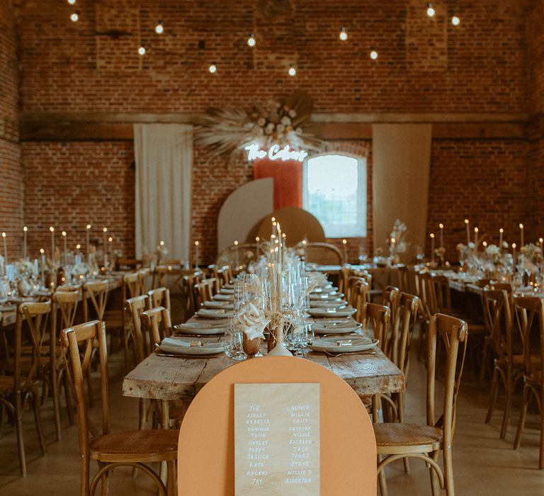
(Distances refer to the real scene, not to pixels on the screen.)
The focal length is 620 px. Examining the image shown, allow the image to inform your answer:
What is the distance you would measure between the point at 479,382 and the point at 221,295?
8.44 feet

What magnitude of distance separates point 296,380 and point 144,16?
31.7 ft

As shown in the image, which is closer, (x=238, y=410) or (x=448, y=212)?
(x=238, y=410)

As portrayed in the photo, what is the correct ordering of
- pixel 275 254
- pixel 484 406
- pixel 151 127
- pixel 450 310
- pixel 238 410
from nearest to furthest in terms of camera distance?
1. pixel 238 410
2. pixel 275 254
3. pixel 484 406
4. pixel 450 310
5. pixel 151 127

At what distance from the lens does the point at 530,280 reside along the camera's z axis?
6.15 meters

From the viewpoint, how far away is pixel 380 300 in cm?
1042

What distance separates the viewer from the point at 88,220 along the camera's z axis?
10539 millimetres

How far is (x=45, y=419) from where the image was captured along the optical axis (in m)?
4.82

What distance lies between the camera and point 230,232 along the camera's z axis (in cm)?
1036

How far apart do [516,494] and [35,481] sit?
2.69 meters

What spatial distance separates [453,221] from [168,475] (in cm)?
877

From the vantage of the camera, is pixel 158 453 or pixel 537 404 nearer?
pixel 158 453

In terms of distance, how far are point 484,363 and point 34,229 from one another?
7.81m

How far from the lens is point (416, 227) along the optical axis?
1040 cm

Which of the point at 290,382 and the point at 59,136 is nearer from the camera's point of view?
the point at 290,382

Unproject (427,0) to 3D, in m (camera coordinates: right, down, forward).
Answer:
(2.64, -4.21, 10.52)

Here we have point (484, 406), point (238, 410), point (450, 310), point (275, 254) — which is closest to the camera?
point (238, 410)

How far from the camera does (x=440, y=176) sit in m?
10.5

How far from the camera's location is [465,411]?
16.0 feet

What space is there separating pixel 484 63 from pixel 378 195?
288 centimetres

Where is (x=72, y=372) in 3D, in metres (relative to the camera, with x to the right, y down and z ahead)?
(-0.86, 0.54, 2.68)

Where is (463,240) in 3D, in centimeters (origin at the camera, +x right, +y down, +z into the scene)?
(327, -13, 1055)

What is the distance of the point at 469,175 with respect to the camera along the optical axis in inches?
414
